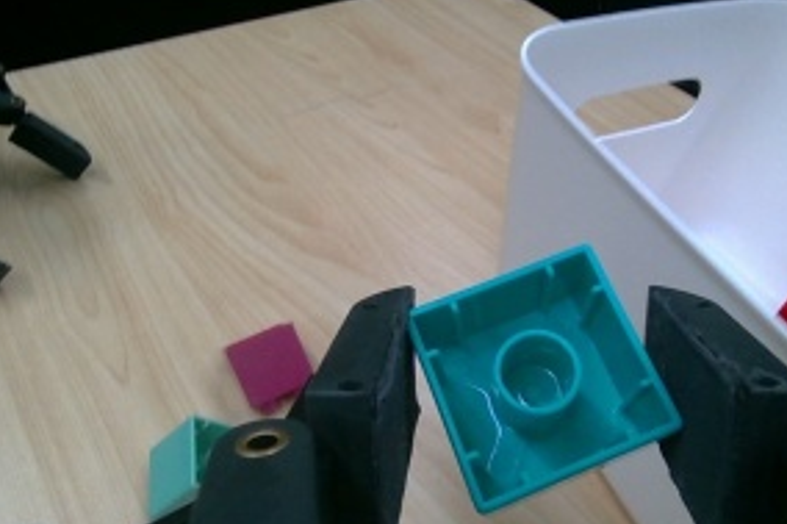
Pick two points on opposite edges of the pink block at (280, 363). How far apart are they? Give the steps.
True size ≈ 2.8 cm
Edge pixels: (242, 382), (302, 354)
Size in the image = √((302 − 242)² + (382 − 354)²) = 66 px
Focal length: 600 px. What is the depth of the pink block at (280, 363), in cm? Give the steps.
Depth = focal length × true size / size in the image = 600 × 2.8 / 66 = 25.5 cm
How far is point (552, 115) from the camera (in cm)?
20.6
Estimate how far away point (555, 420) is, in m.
0.089
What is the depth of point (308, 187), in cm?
38.7
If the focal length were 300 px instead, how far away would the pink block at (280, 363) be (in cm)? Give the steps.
Depth = focal length × true size / size in the image = 300 × 2.8 / 66 = 12.7 cm
